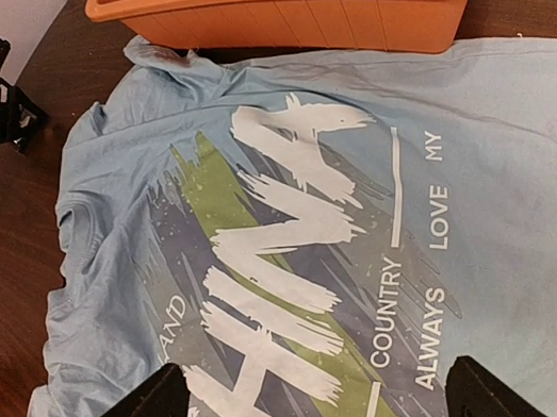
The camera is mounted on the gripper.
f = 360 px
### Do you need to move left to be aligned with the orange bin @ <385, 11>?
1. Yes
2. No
2

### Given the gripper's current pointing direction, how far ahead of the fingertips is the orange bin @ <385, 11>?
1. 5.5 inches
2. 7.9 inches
2

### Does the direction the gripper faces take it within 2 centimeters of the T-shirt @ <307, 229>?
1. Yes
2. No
2

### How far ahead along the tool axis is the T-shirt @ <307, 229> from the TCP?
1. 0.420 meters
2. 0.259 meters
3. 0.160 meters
3

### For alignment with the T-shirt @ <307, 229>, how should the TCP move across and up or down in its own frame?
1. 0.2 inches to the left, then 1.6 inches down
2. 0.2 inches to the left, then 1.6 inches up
1

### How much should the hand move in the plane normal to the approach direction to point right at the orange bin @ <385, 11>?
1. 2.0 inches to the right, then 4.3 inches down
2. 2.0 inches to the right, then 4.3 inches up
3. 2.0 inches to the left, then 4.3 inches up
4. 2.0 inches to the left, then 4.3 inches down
2

